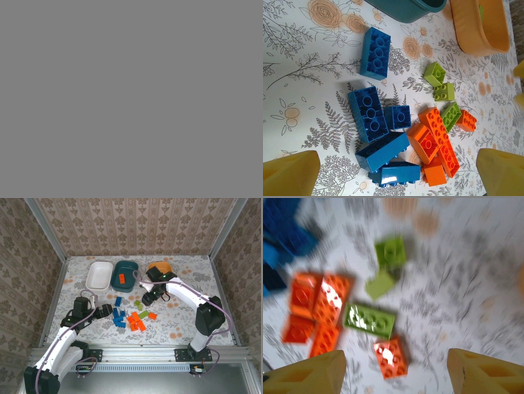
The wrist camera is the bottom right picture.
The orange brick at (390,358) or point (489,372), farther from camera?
the orange brick at (390,358)

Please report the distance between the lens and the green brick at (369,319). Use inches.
8.1 in

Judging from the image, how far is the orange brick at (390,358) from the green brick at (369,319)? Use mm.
56 mm

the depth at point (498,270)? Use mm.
182 mm

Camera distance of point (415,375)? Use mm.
217 mm

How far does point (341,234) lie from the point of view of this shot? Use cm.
20.3 cm

